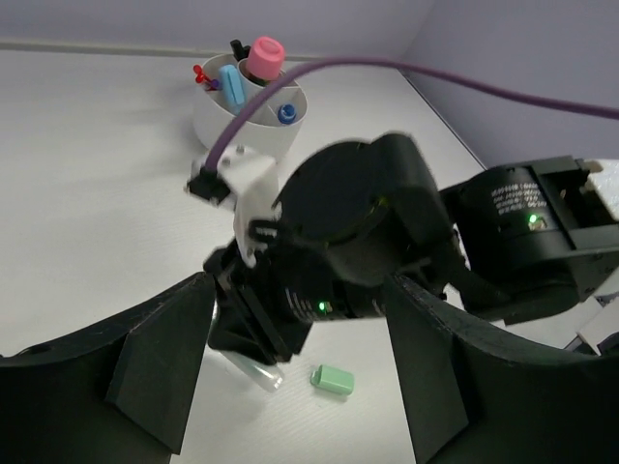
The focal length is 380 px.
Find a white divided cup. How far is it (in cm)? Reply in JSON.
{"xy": [263, 132], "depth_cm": 47.7}
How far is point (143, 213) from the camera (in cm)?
43.8
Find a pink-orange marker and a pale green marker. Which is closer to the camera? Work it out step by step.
Pink-orange marker: at (267, 53), depth ≈ 45.4 cm
Pale green marker: at (330, 379), depth ≈ 39.4 cm
Compare the depths: 39.4 < 45.4
Closer to the camera: pale green marker
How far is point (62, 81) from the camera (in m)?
0.503
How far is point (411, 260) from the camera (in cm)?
19.3
